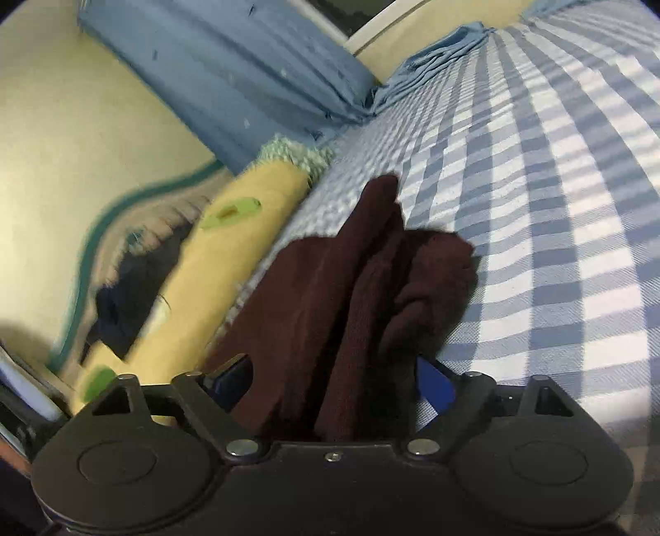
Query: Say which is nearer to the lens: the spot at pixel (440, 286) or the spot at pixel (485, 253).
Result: the spot at pixel (440, 286)
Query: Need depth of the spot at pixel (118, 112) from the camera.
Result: 116 cm
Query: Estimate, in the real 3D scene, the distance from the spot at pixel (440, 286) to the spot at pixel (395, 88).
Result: 101 cm
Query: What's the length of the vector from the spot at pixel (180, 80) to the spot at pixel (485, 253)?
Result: 167 cm
